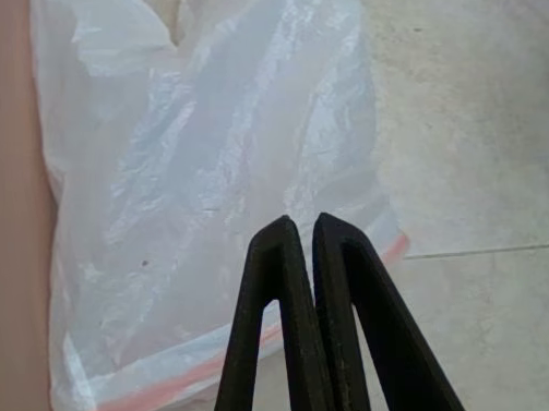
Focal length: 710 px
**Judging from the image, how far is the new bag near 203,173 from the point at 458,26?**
about 14.8 in

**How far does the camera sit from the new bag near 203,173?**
about 23.1 in

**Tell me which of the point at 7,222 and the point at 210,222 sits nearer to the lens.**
the point at 7,222

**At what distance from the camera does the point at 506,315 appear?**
about 27.4 in

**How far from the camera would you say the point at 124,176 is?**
about 22.6 in

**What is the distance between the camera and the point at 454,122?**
about 30.0 in

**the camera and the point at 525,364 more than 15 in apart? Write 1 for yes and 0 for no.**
1

